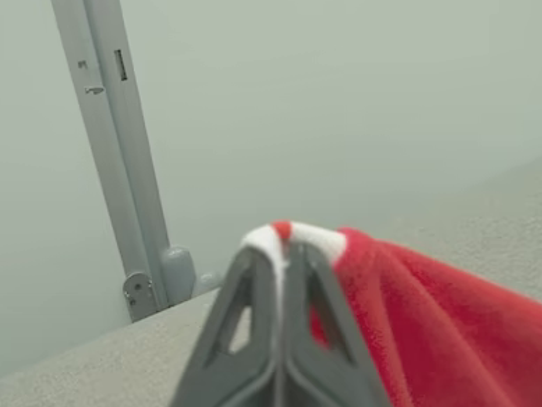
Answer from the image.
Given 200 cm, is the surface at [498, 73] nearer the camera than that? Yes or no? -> yes
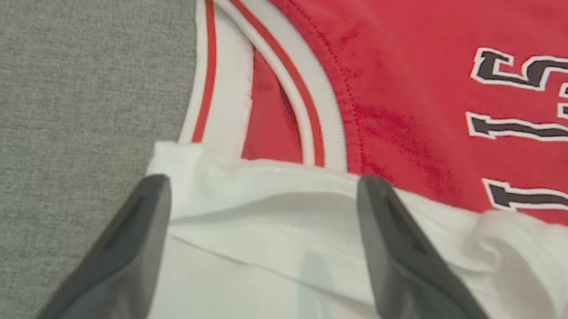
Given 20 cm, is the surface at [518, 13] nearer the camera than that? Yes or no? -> no
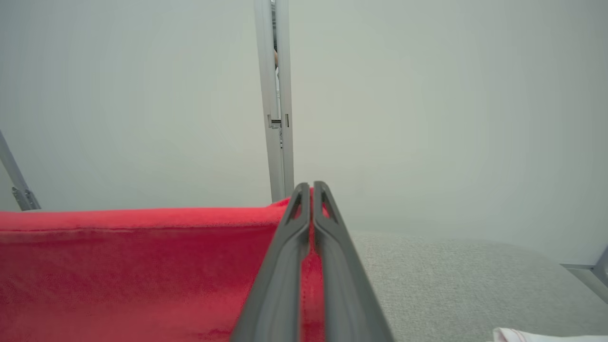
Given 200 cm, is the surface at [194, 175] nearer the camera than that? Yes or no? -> yes
